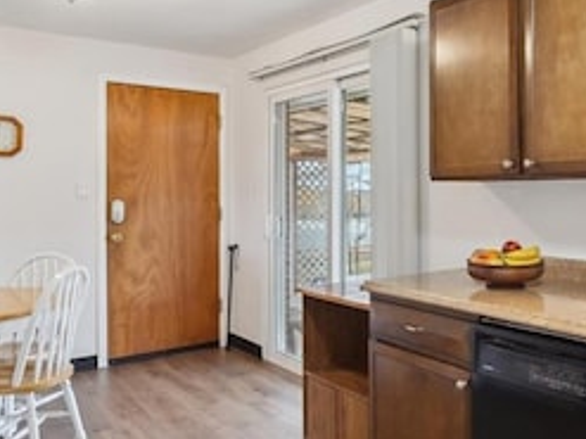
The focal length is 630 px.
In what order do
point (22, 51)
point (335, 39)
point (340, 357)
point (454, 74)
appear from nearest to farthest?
point (454, 74) → point (340, 357) → point (335, 39) → point (22, 51)

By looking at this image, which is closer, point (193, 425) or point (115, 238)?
point (193, 425)

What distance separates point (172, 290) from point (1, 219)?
119 cm

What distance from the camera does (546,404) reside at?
1.67 meters

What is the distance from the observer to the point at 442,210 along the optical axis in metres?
3.11

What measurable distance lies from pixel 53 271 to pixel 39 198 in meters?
0.60

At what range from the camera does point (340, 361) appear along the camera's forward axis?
3.10 meters

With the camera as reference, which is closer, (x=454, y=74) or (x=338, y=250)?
(x=454, y=74)

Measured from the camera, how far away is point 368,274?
154 inches

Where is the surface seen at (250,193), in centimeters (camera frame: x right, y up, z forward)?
(-27, 21, 511)

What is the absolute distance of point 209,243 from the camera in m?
5.32

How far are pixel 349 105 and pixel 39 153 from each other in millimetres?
2162

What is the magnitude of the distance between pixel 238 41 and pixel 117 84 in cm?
92

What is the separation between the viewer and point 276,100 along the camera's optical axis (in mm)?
4738

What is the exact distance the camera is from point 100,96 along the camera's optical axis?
4.93m

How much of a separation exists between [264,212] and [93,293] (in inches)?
50.2

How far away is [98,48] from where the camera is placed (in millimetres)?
4922

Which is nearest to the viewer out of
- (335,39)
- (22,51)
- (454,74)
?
(454,74)

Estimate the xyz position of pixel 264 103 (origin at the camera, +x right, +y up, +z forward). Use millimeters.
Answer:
(-163, 870, 4886)

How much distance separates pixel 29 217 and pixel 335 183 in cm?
209

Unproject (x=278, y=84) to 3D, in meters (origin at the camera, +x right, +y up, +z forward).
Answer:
(-0.06, 0.98, 4.69)

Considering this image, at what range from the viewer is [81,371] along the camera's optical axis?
16.0 feet
